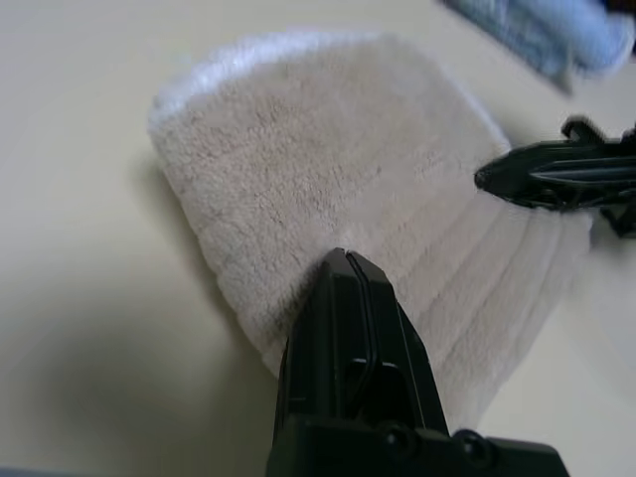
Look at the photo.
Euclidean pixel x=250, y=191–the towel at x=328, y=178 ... 3.7 cm
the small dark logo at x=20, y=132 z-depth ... Not found
